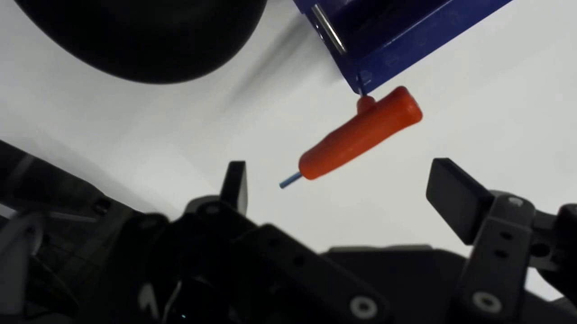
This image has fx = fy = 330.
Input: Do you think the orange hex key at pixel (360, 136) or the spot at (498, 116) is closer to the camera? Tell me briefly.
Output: The orange hex key at pixel (360, 136), it seems.
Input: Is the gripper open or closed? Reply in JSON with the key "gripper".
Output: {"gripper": "open"}
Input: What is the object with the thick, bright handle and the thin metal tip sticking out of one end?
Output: It looks like a hand tool, such as a screwdriver or hex driver, with a red-orange handle.
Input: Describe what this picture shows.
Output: A robot gripper is over a white surface with a red-orange handled tool on it, next to part of a blue box-like object and part of a round black object.
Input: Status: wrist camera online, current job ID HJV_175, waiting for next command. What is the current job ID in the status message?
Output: HJV_175
